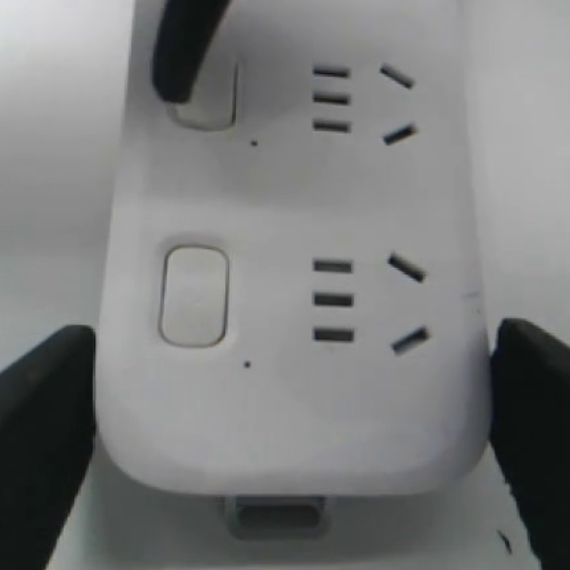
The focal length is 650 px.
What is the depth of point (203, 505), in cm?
13.1
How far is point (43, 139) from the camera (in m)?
0.150
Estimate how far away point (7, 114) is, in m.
0.150
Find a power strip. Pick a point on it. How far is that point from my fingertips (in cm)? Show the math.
Where the fingertips would meet: at (297, 396), depth ≈ 12.0 cm
Power strip: at (294, 341), depth ≈ 11.6 cm
Ahead = object depth - fingertip depth = 11.6 - 12.0 = -0.4 cm
Right of the fingertips ≈ 0.0 cm
Down from the fingertips ≈ -1.1 cm
Distance = √(ahead² + right² + down²) = √((-0.4)² + 0.0² + (-1.1)²) = 1.2 cm
